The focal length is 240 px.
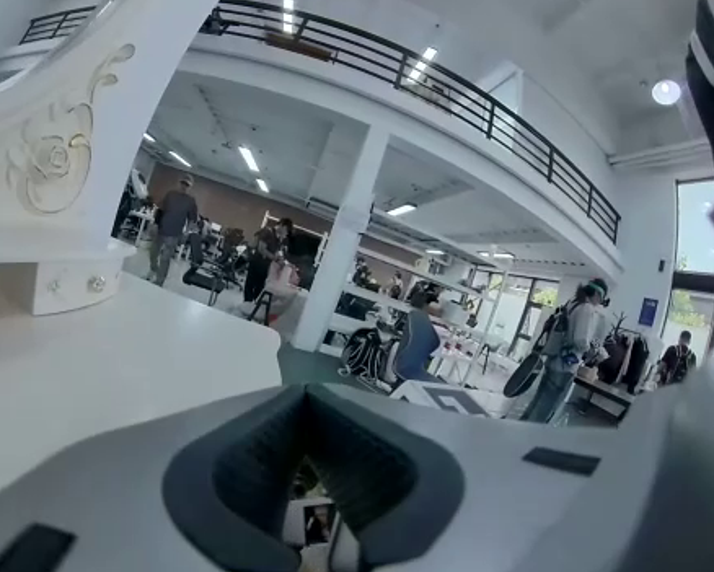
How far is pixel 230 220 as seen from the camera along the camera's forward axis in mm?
4117

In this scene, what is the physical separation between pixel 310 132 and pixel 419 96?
140.6 cm

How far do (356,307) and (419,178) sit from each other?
2.06 metres

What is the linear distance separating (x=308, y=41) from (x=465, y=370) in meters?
4.55

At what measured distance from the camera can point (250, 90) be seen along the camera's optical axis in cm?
184.0

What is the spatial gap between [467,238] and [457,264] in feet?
5.57

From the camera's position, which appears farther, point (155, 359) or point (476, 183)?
point (476, 183)

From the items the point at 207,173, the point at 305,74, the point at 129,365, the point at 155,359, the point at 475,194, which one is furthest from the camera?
the point at 207,173

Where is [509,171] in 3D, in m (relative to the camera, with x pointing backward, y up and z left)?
(-2.649, 1.294, -1.889)

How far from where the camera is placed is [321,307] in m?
2.34

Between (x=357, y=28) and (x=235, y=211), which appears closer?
(x=357, y=28)

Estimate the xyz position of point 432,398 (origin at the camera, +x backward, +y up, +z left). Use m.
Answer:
(-0.140, -0.065, -0.045)

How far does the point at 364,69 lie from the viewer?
7.037ft

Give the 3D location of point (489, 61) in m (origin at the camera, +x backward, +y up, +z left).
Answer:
(-2.967, 3.526, -2.419)

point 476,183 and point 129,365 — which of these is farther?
point 476,183

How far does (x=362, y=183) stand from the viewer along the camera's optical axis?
2202mm

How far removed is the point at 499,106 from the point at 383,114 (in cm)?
190.3

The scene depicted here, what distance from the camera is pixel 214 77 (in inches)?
64.31

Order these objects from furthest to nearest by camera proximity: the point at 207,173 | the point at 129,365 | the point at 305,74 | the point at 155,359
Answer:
the point at 207,173 → the point at 305,74 → the point at 155,359 → the point at 129,365

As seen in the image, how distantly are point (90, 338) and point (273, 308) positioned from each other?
7.549ft

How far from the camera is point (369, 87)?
1995 mm

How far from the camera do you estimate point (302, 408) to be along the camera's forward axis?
0.333ft

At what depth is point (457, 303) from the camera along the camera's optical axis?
2.76 m
